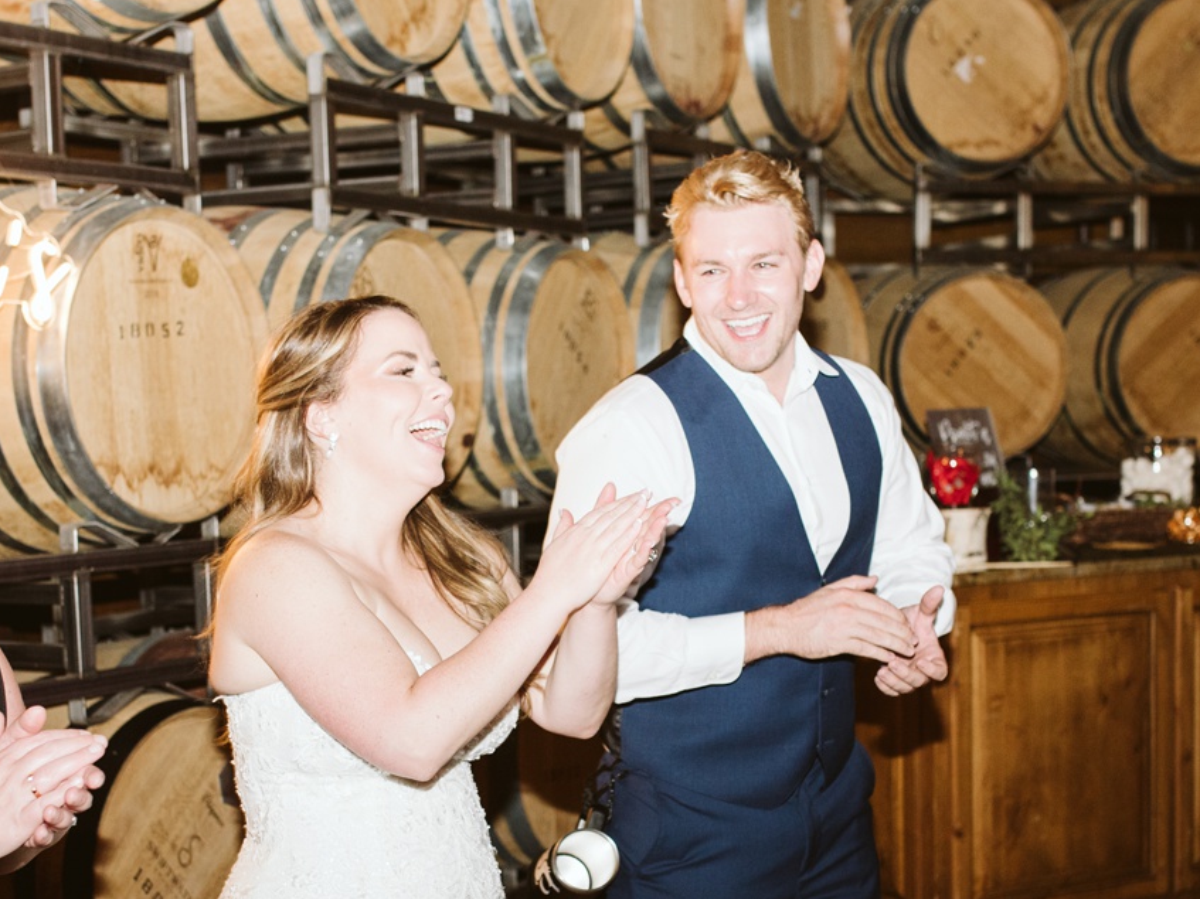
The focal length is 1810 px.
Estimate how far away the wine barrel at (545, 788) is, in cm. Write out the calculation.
Edge pixels: (560, 736), (506, 870)
True size: about 34.2 cm
Size in pixels = sqrt((560 - 506)^2 + (870 - 736)^2) = 144 px
Depth = focal length * true size / size in pixels = 1810 * 34.2 / 144 = 429.9 cm
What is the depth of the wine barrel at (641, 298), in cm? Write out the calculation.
Edge pixels: (600, 234), (651, 360)
True size: about 34.1 cm
Size in pixels = sqrt((651 - 600)^2 + (360 - 234)^2) = 136 px
Depth = focal length * true size / size in pixels = 1810 * 34.1 / 136 = 453.8 cm
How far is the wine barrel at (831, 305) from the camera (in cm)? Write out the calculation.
Edge pixels: (827, 258), (836, 356)
True size: about 27.6 cm
Size in pixels = sqrt((836 - 827)^2 + (356 - 258)^2) = 98 px
Depth = focal length * true size / size in pixels = 1810 * 27.6 / 98 = 509.8 cm
